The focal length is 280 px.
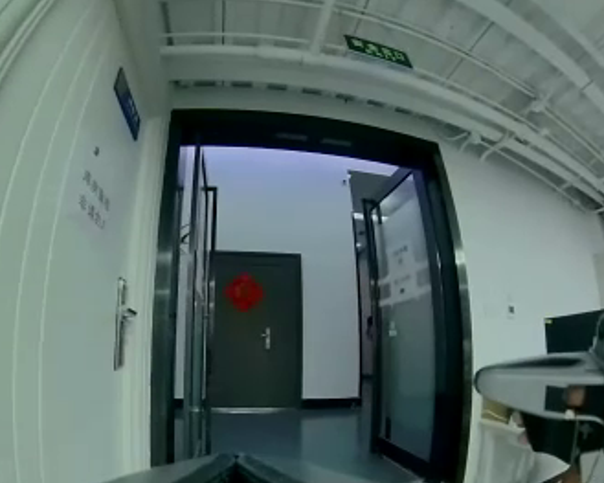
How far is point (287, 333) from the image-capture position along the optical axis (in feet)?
12.494

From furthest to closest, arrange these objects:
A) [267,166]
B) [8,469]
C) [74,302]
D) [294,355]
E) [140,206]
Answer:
[267,166], [294,355], [140,206], [74,302], [8,469]

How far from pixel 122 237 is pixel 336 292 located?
3.684 m

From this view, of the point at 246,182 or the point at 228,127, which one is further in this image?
the point at 246,182

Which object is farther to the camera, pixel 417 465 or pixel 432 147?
pixel 432 147

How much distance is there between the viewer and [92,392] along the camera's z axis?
536 mm

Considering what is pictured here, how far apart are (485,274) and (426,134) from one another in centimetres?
109.5

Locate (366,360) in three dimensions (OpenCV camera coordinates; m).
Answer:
(1.040, 1.751, 4.009)

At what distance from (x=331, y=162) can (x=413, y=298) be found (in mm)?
3772

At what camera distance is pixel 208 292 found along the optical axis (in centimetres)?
208.8

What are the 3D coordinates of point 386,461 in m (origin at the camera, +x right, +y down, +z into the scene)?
(0.749, 1.610, 1.723)

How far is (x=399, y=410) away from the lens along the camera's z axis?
1.869 meters

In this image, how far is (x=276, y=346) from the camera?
368.9cm

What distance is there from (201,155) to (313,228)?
2.922m

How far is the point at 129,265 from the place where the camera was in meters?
0.943

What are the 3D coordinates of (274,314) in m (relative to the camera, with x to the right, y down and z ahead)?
(-0.372, 1.040, 3.869)

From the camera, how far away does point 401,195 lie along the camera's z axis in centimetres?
227.9

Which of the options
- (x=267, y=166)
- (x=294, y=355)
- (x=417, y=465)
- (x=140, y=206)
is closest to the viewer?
(x=140, y=206)

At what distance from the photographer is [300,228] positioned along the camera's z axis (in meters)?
4.546

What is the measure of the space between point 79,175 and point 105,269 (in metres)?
0.304

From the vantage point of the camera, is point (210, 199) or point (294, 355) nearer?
point (210, 199)

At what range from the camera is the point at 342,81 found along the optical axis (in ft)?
5.601

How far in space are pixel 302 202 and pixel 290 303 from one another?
5.634 ft
